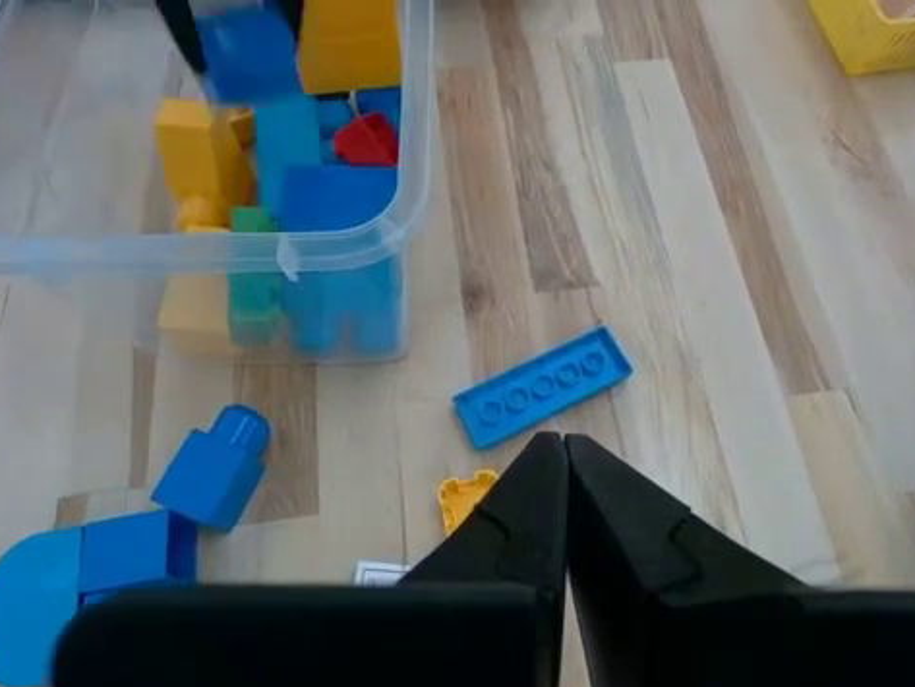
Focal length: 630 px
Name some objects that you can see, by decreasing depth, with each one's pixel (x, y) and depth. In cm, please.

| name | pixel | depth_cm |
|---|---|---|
| blue toy brick | [387, 101] | 39.7 |
| blue toy brick | [333, 115] | 38.6 |
| yellow toy brick | [242, 120] | 38.0 |
| yellow toy brick | [345, 47] | 37.0 |
| yellow toy brick | [192, 209] | 35.3 |
| blue toy brick | [287, 128] | 34.7 |
| yellow toy brick | [200, 153] | 34.5 |
| blue toy brick | [513, 401] | 34.3 |
| red toy brick | [372, 140] | 33.9 |
| blue toy brick | [314, 198] | 32.9 |
| blue toy brick | [211, 478] | 30.0 |
| green toy brick | [254, 304] | 30.0 |
| blue toy brick | [157, 546] | 28.5 |

